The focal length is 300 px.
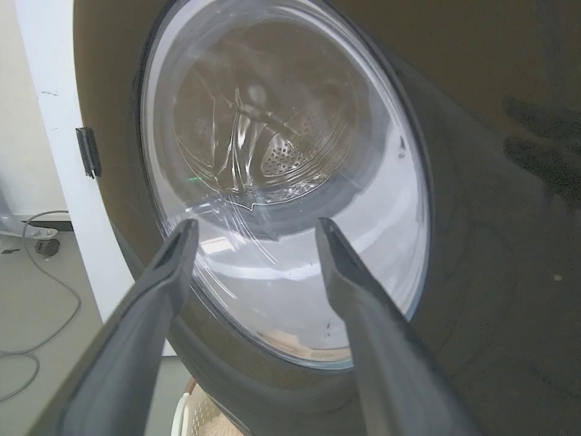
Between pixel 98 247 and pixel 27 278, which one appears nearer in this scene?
pixel 98 247

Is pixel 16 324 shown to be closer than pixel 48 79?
No

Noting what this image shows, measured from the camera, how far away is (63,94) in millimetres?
326

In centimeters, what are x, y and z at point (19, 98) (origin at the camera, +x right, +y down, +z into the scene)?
(-76.4, -33.8, 72.8)

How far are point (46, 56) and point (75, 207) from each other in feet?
0.66

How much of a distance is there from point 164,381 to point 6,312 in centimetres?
48.8

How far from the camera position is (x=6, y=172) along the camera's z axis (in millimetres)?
826

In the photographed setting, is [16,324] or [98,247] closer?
[98,247]

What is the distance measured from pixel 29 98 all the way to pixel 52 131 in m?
0.62

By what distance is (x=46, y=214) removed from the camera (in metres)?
0.91

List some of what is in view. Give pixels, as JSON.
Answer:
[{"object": "door", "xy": [288, 181]}]

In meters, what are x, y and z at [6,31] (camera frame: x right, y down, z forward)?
(-0.730, -0.482, 0.644)

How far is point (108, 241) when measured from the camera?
1.440ft

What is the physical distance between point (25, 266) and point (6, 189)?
271 millimetres

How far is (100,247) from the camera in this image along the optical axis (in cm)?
44.1

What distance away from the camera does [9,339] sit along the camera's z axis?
1.999 ft

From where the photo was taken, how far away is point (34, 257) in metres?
0.84

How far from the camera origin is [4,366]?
0.56m
